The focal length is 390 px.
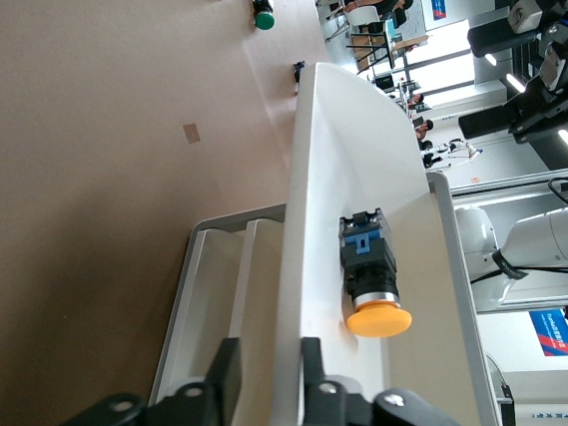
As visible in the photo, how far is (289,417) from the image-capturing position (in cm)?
14.2

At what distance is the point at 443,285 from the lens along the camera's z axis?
0.314 metres

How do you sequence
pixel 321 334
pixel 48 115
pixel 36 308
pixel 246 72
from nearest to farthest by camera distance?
pixel 321 334 → pixel 36 308 → pixel 48 115 → pixel 246 72

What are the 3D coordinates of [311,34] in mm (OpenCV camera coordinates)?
(90, -573, 1234)

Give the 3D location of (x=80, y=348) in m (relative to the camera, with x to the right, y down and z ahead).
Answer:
(-0.157, 0.105, 0.302)

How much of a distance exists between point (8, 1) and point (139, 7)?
164 mm

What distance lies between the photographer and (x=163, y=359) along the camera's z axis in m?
0.376

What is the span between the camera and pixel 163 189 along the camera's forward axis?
1.392ft

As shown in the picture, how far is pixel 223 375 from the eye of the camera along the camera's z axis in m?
0.131

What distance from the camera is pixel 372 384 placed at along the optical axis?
0.273m

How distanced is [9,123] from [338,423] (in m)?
0.305

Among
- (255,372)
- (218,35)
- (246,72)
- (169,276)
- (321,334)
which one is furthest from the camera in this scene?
(246,72)

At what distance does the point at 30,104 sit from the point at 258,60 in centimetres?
51.8

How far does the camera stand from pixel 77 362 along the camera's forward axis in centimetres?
29.8

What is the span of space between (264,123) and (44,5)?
1.408 feet

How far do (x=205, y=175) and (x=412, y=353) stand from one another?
0.332m

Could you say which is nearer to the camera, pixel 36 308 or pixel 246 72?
pixel 36 308

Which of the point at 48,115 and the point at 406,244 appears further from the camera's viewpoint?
the point at 406,244

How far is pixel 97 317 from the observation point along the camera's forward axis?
0.320 meters

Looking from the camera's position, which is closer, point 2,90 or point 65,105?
point 2,90

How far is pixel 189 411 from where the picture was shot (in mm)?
108

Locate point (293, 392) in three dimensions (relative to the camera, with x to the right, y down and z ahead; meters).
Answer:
(0.004, 0.069, 0.147)

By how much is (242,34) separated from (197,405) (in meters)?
0.699
